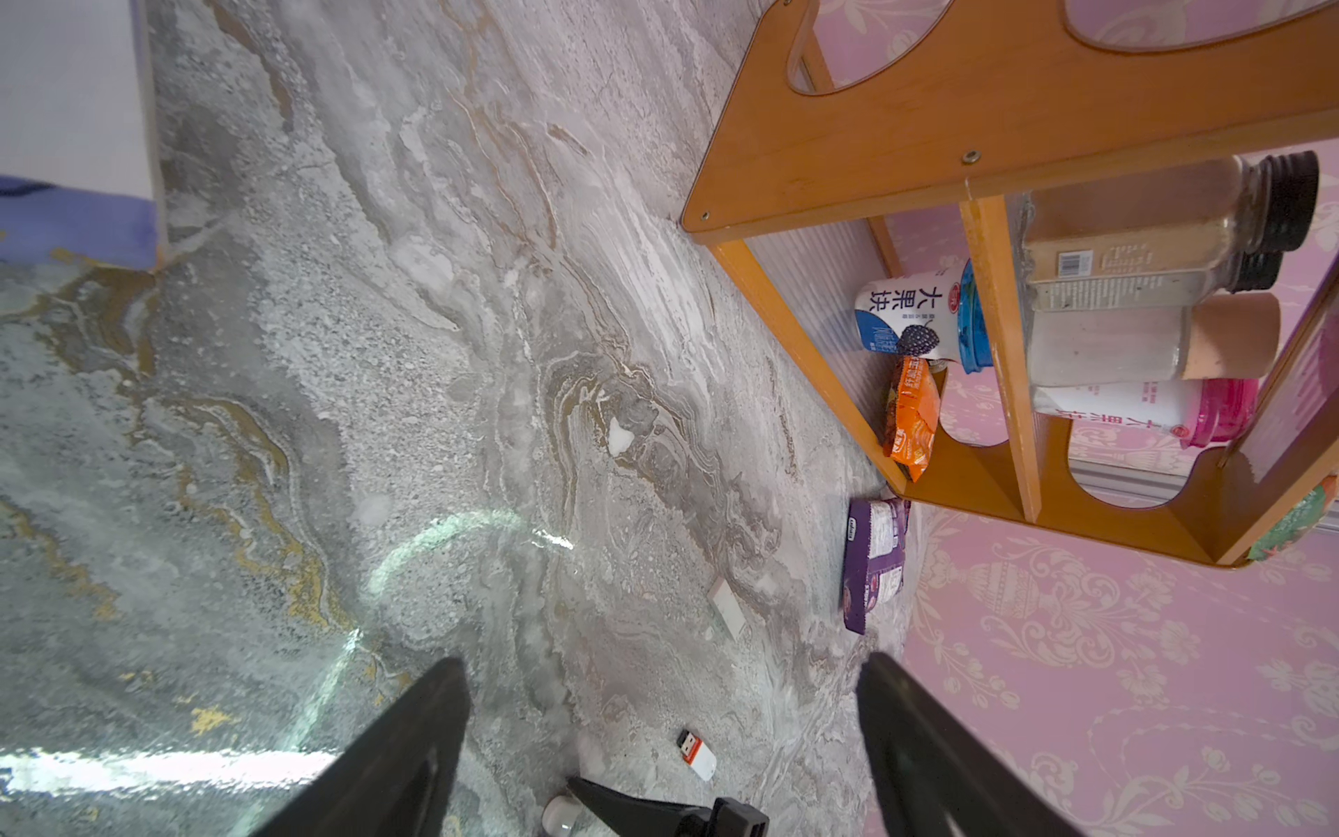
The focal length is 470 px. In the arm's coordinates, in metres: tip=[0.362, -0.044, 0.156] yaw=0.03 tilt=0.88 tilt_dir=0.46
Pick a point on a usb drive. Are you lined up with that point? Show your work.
Usb drive: pixel (697, 756)
Spot straight below the gripper: (404, 509)
Error right in the image ≈ 0.180 m
Error up in the image ≈ -0.222 m
Image right, in the arm's axes = (cos(yaw), sin(yaw)) = (cos(0.03), sin(0.03)) = (1.000, 0.030)
Image up, in the arm's axes = (-sin(yaw), cos(yaw)) = (-0.030, 1.000)
Move = error right × image right + error up × image up = 0.180 × (1.000, 0.030) + (-0.222) × (-0.030, 1.000) = (0.187, -0.217) m
Target = tip + move = (0.362, -0.044) + (0.187, -0.217) = (0.549, -0.261) m
Distance to move = √(0.187² + (-0.217)²) = 0.286 m
Lined up (within 0.02 m)? 0.286 ≥ 0.02, so no
